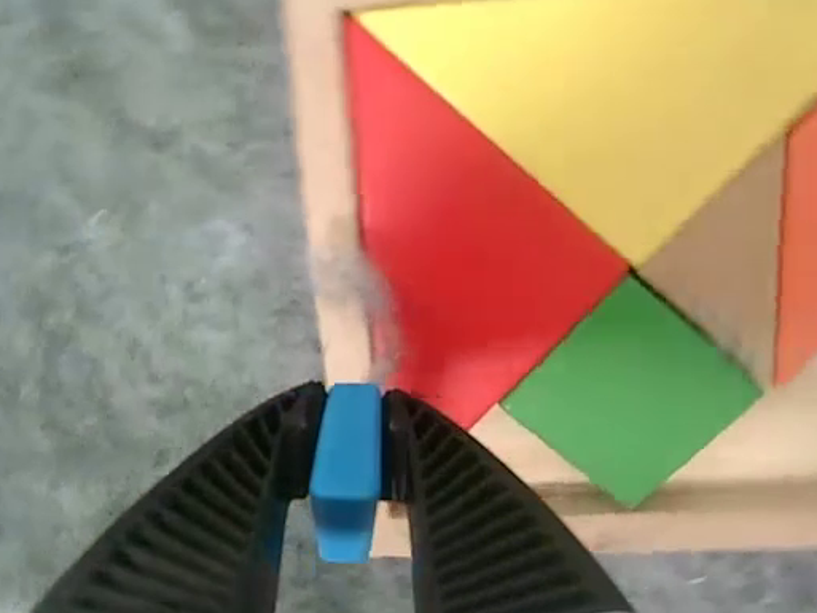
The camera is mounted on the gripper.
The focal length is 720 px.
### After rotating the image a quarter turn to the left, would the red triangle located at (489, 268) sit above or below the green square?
below

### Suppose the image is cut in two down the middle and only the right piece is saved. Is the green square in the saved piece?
yes

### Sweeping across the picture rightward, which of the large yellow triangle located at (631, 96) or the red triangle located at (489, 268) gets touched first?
the red triangle

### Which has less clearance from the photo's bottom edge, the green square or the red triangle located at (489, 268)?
the green square

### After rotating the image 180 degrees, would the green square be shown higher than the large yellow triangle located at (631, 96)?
yes

